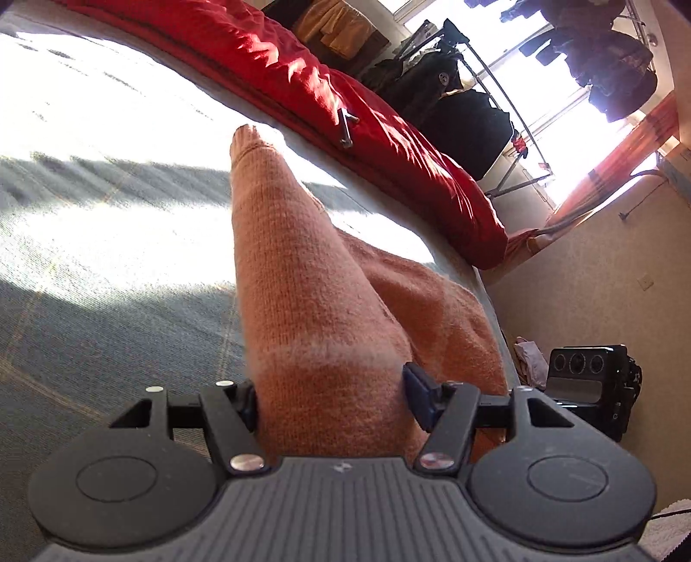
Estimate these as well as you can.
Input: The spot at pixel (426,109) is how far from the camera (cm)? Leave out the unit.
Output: 134.2
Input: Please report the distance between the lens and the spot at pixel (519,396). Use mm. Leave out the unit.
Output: 83
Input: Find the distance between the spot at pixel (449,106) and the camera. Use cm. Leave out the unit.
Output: 142.0
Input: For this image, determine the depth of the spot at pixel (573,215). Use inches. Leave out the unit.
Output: 66.3
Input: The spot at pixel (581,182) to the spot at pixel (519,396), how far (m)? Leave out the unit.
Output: 2.267
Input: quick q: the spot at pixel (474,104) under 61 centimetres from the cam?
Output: Nope.
